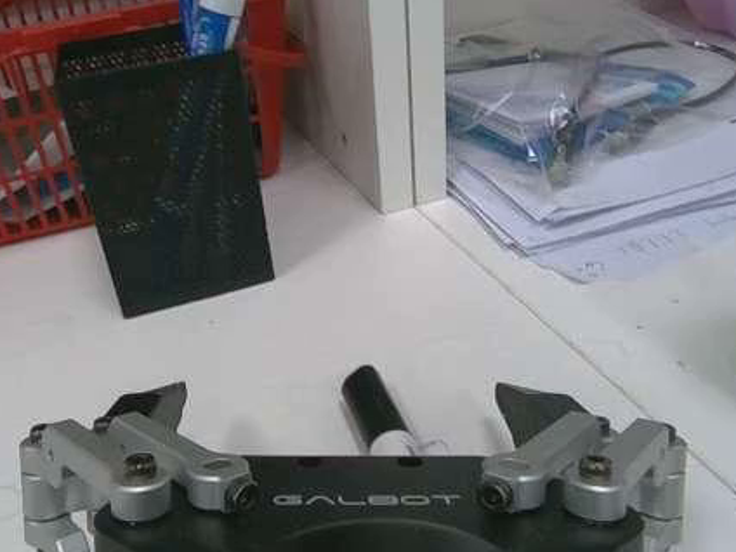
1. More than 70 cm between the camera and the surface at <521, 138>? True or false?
false
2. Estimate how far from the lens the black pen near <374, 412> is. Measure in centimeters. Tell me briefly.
The black pen near <374, 412> sits 22.2 cm from the camera.
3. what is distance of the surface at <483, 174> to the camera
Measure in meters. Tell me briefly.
The distance between the lens and the surface at <483, 174> is 0.359 m.
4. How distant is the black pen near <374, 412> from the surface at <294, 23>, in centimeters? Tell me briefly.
The 3D distance between the surface at <294, 23> and the black pen near <374, 412> comes to 27.5 cm.
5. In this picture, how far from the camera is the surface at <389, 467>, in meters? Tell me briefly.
The surface at <389, 467> appears at a camera distance of 0.139 m.
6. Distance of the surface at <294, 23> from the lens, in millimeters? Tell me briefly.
The surface at <294, 23> sits 406 mm from the camera.
